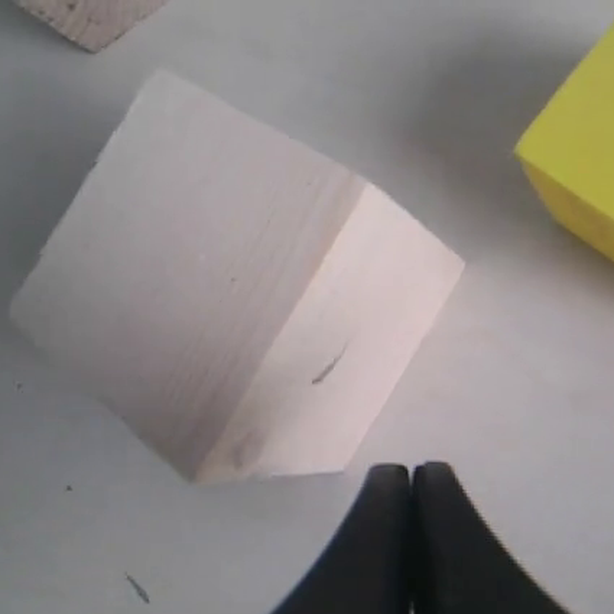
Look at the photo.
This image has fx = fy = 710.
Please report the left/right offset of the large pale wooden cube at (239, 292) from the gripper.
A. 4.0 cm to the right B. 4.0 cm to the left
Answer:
B
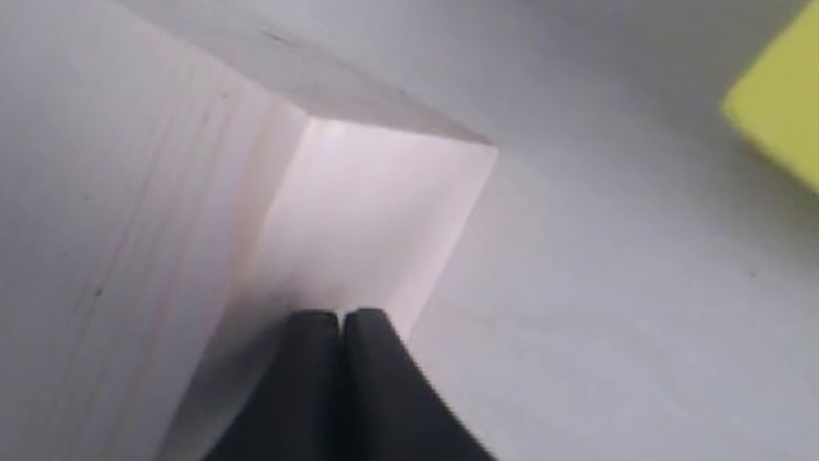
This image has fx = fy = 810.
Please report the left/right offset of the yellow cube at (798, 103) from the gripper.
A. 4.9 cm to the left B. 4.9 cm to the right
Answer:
B
